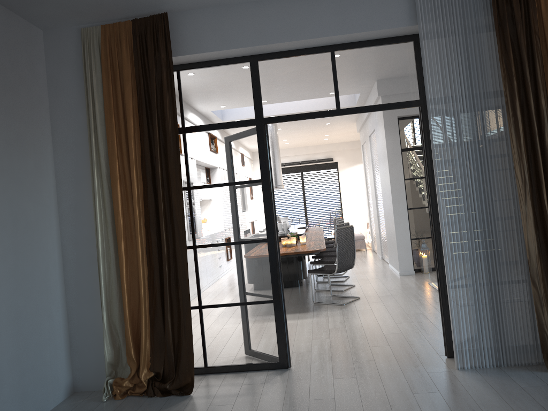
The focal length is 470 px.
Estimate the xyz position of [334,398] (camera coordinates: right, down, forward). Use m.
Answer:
(0.43, 1.44, 3.32)

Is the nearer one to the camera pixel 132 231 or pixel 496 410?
pixel 496 410

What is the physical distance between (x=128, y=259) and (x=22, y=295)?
2.60 feet

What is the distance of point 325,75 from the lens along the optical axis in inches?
159

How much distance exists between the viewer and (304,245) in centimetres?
669

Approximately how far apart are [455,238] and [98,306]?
2951 mm

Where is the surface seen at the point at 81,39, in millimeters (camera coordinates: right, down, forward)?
(-1626, -1295, 4009)

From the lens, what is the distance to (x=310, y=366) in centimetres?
404

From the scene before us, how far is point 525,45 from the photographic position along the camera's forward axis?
3.60 metres

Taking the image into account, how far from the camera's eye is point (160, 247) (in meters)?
3.84

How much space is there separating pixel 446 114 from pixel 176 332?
2.73 meters

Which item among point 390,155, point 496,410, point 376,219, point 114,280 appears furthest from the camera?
point 376,219

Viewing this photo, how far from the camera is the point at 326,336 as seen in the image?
488cm

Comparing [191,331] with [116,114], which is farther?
[116,114]

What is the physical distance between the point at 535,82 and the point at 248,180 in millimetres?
2373

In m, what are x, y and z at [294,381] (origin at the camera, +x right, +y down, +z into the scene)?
(0.16, 1.48, 3.72)

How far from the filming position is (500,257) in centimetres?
362

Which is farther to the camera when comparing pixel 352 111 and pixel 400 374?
pixel 352 111

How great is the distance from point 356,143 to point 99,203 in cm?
1332

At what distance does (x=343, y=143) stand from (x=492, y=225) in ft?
42.5

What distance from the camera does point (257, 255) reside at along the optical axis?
407 centimetres

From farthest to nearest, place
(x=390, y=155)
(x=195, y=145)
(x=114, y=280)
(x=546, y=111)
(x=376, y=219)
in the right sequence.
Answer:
(x=376, y=219), (x=390, y=155), (x=195, y=145), (x=114, y=280), (x=546, y=111)

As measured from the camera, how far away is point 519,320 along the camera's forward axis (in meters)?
3.60
